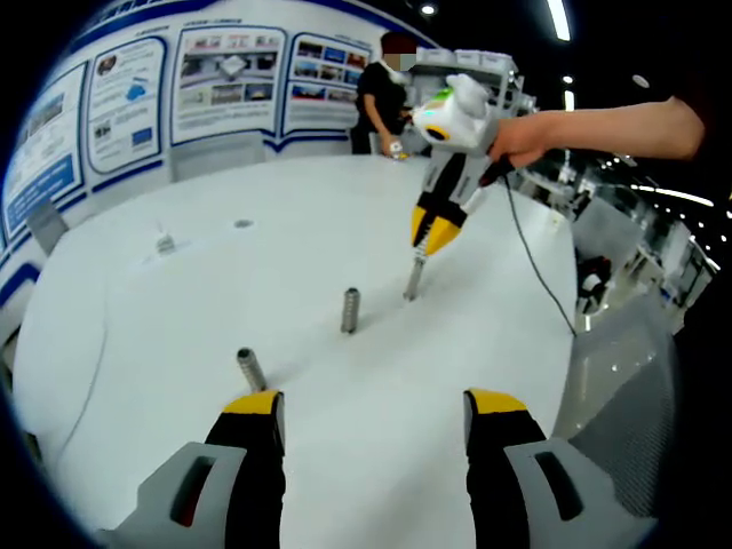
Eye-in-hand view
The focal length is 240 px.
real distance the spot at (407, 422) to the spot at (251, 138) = 112 cm.
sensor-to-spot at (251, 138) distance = 83 cm.
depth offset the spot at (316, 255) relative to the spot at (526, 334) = 8 cm.
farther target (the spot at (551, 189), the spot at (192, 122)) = The spot at (551, 189).
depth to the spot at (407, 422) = 19 cm.
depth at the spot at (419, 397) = 21 cm.
